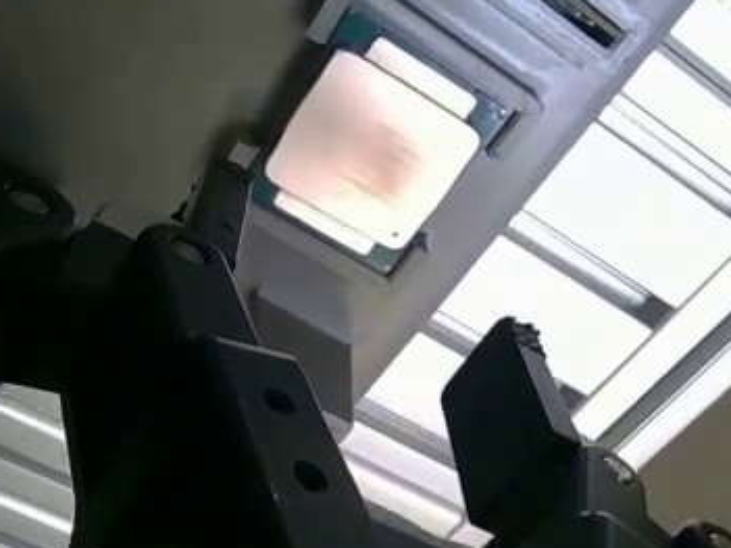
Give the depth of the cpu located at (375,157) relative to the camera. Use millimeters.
201 millimeters
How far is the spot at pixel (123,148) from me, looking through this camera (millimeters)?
212 millimeters
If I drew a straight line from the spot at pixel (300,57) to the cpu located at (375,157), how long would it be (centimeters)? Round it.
3 centimeters
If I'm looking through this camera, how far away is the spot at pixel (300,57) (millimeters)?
203 millimeters
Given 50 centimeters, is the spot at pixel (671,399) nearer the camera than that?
Yes
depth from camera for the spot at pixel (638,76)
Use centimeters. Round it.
22 centimeters
